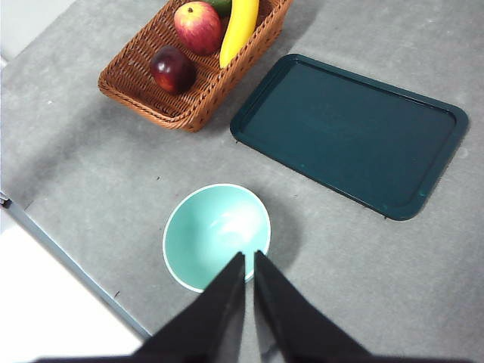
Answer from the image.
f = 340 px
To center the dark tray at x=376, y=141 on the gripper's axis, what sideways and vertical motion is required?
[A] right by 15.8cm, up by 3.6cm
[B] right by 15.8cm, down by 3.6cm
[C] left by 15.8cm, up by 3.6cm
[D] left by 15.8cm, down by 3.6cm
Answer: [B] right by 15.8cm, down by 3.6cm
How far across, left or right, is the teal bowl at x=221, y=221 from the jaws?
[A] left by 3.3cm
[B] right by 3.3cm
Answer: [A] left by 3.3cm
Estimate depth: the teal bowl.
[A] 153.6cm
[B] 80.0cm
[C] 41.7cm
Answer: [C] 41.7cm
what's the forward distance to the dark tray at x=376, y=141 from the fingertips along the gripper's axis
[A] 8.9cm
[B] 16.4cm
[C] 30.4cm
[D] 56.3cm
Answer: [C] 30.4cm
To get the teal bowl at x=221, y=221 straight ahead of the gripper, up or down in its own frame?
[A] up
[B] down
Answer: [B] down
